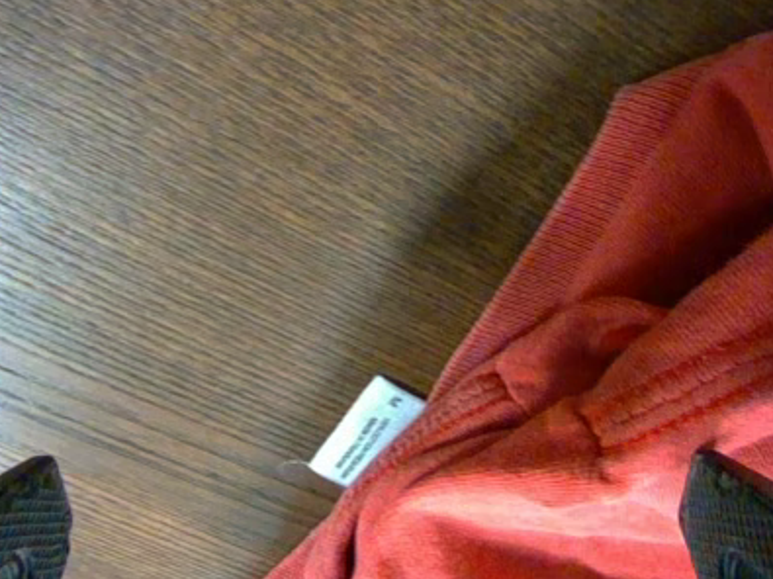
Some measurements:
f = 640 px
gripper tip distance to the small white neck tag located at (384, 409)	2.3 inches
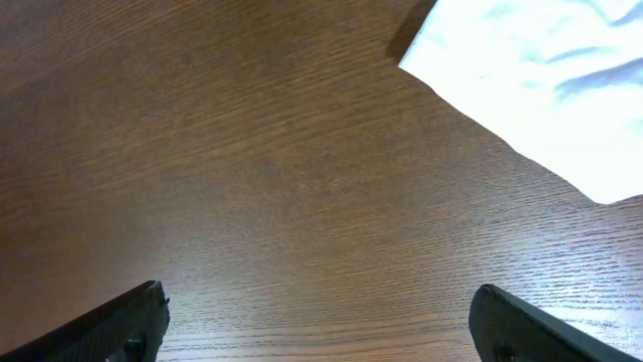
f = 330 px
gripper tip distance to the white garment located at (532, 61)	6.6 inches
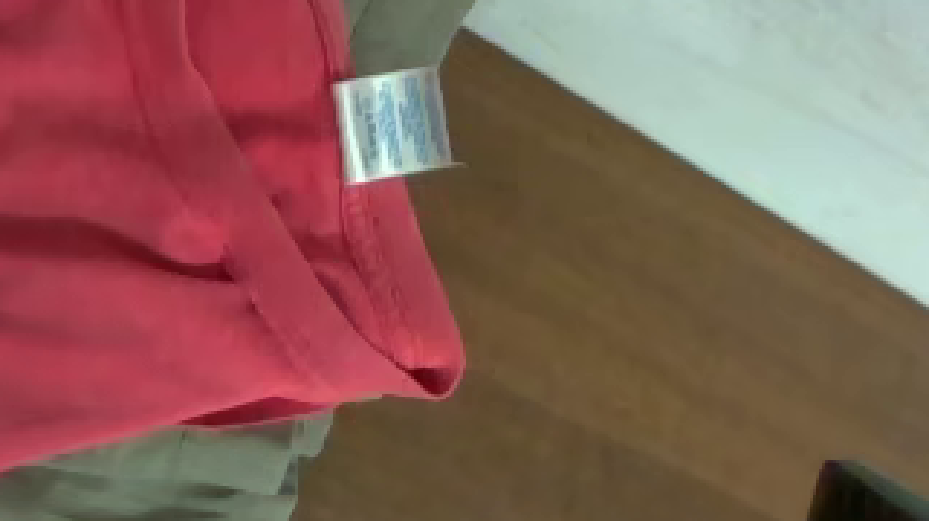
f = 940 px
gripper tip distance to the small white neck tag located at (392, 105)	8.8 inches
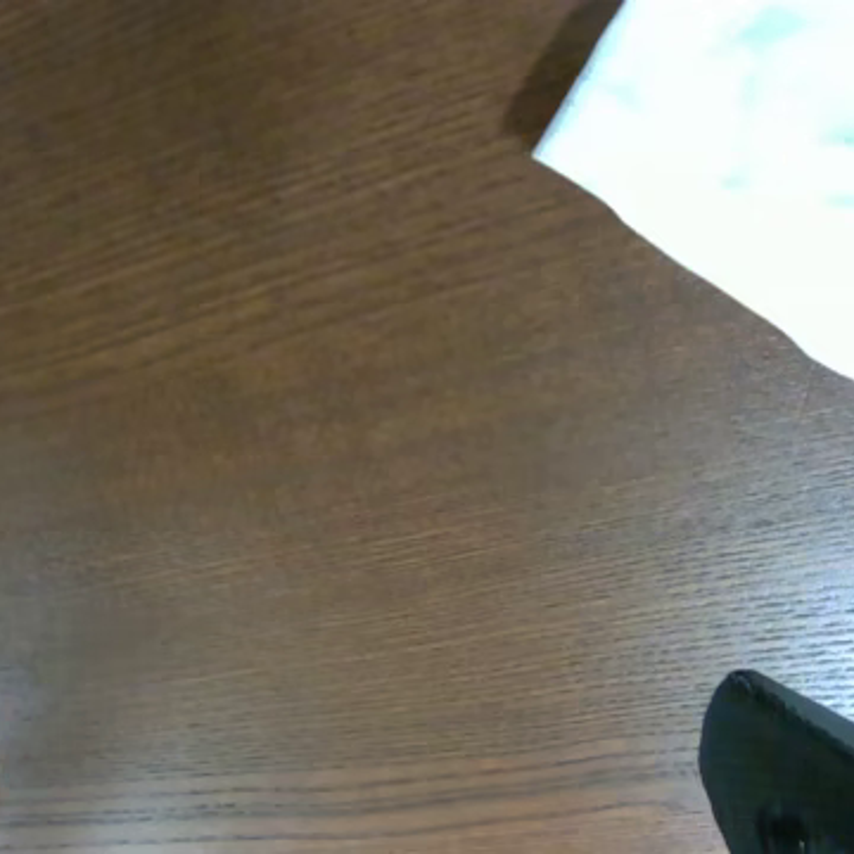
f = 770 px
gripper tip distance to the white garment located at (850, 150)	6.6 inches
